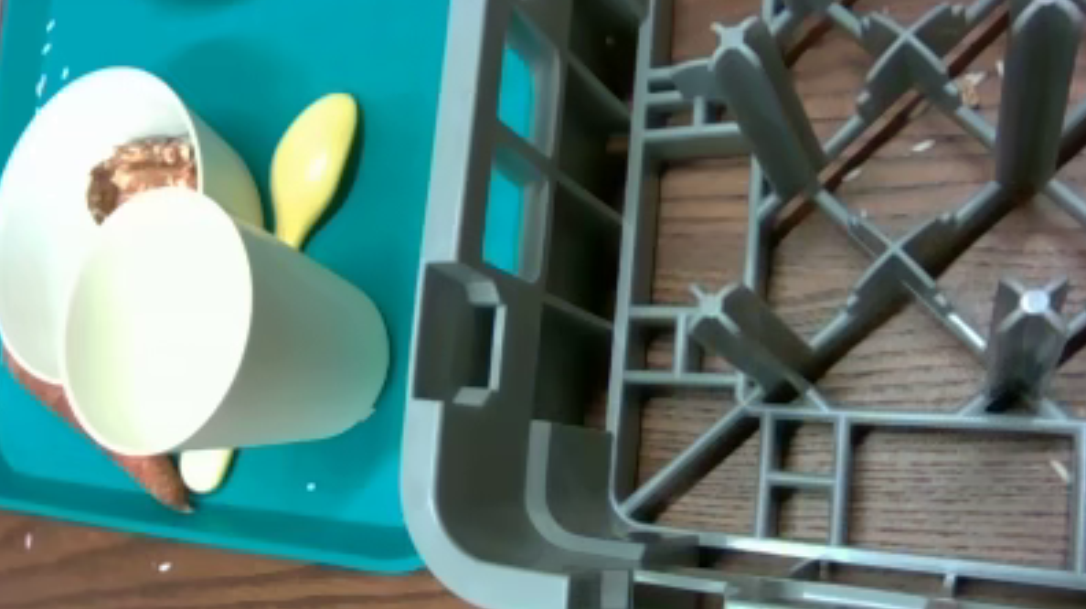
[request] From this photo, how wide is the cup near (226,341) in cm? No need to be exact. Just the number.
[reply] 7
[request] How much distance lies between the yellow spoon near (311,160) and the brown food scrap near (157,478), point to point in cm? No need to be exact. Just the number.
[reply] 14
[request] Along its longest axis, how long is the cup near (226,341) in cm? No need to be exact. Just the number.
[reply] 10
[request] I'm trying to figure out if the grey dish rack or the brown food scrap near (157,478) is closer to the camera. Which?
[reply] grey dish rack
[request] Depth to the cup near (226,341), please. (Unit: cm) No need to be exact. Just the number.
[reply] 24
